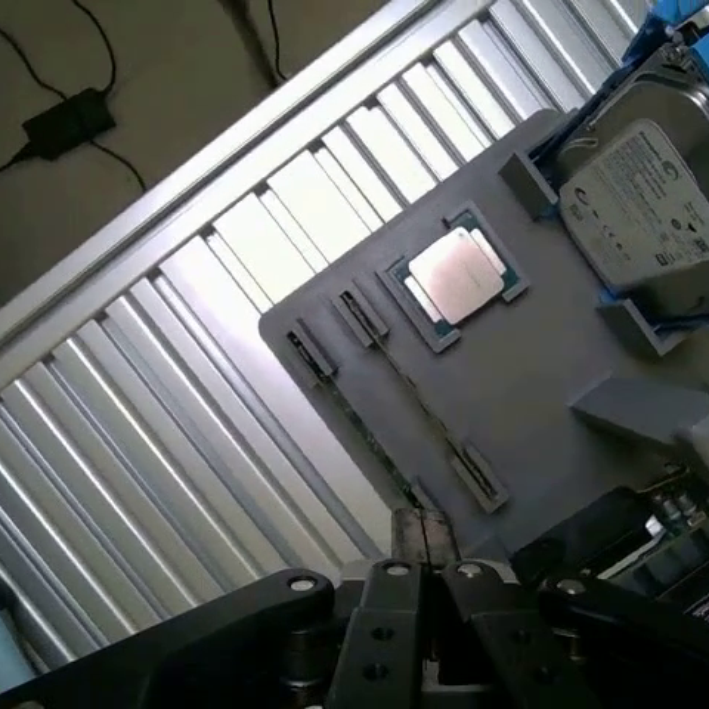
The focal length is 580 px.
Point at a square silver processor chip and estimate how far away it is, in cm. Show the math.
Position in the image: (457, 273)
Opposite edges: (418, 302), (493, 249)
Size in the image = √((493 − 418)² + (302 − 249)²) = 92 px
Physical size ≈ 4.9 cm
Depth = focal length × physical size ÷ size in the image = 580 × 4.9 ÷ 92 = 30.9 cm
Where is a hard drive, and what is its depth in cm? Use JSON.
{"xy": [677, 210], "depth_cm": 22.2}
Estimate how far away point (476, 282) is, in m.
0.31
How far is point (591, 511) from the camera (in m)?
0.29
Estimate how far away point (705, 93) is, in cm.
17.8
